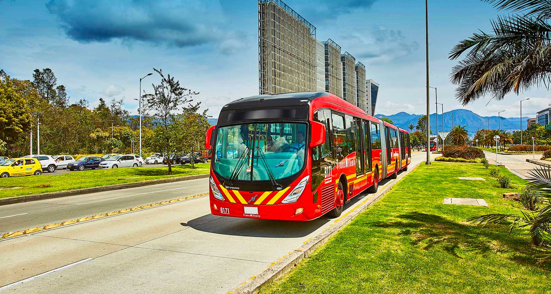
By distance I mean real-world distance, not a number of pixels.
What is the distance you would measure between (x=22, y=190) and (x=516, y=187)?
21.1 meters

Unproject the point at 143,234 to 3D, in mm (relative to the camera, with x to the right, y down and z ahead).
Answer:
(-2888, 1913, 8266)

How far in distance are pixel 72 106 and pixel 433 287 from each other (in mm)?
77551

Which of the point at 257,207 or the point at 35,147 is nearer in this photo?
the point at 257,207

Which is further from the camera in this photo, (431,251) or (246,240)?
(246,240)

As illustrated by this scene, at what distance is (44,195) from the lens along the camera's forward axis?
15.5m

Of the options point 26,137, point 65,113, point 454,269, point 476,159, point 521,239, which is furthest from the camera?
point 65,113

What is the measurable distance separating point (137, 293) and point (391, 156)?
1694cm

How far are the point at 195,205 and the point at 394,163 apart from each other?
12.6 metres

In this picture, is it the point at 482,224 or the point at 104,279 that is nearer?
the point at 104,279

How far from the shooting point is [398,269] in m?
5.31

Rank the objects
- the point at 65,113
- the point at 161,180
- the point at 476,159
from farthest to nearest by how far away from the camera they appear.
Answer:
the point at 65,113
the point at 476,159
the point at 161,180

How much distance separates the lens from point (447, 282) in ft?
15.8

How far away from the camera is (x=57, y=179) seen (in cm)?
2420

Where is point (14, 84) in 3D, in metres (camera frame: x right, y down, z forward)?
(-33.11, -7.92, 47.84)

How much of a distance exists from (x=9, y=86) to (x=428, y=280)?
4895 cm

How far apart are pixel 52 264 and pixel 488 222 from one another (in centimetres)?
720

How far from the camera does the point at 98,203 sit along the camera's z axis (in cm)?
1380

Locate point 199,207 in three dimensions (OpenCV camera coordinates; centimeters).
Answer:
(-242, 192, 1203)

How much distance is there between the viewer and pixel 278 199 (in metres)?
7.64

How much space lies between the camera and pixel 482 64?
877cm

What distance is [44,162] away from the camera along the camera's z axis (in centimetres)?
3784

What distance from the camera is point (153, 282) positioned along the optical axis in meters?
5.19
